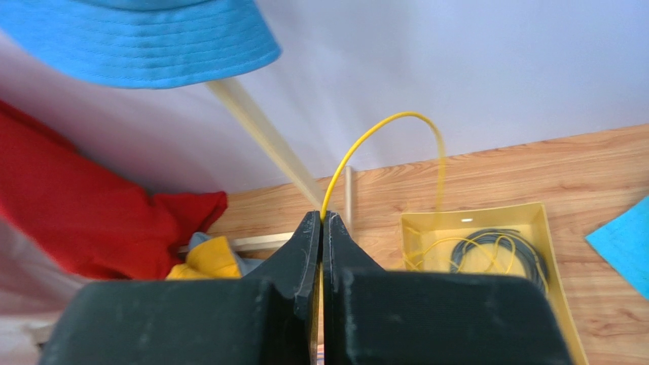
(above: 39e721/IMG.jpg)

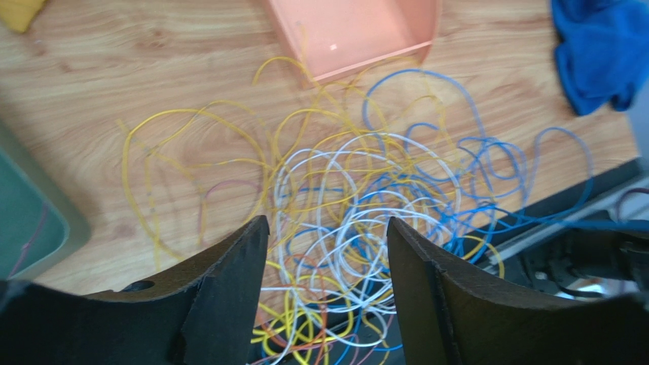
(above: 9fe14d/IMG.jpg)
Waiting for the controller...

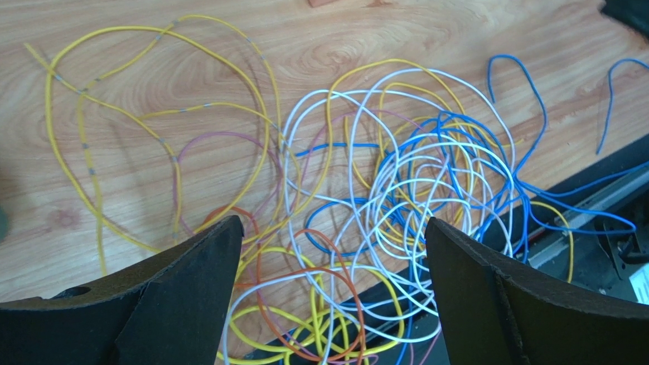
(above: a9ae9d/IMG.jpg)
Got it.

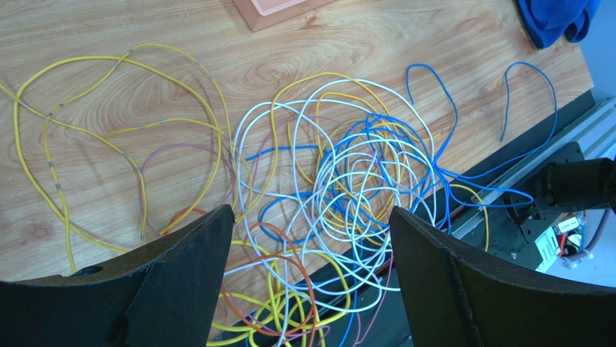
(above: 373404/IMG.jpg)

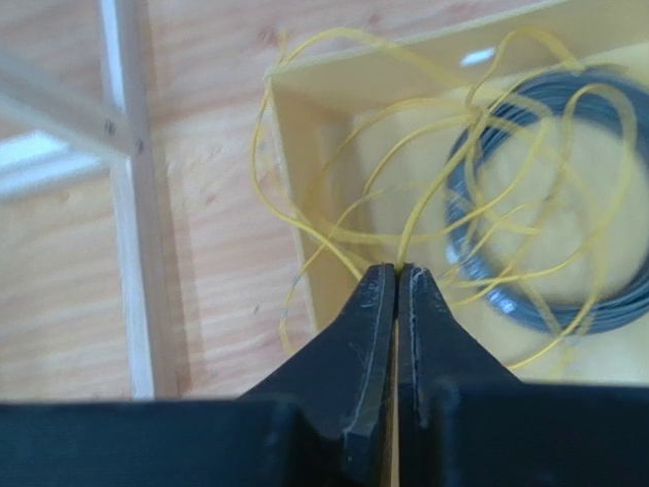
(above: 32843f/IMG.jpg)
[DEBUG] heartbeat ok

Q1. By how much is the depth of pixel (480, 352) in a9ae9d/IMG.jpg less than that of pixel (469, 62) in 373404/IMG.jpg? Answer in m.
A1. 0.298

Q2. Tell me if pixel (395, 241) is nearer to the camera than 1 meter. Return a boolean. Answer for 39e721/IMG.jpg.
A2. true

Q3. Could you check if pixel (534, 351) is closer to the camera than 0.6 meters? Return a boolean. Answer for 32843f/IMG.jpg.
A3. true

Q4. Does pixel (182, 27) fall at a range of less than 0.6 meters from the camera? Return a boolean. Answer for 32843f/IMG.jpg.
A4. true

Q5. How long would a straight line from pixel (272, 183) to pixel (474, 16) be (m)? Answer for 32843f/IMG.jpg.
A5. 0.136

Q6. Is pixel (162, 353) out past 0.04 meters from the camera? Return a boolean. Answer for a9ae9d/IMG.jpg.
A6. true

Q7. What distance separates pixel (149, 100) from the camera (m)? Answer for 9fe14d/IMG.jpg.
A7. 0.286

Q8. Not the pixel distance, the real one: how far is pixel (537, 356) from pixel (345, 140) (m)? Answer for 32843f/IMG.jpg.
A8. 0.142

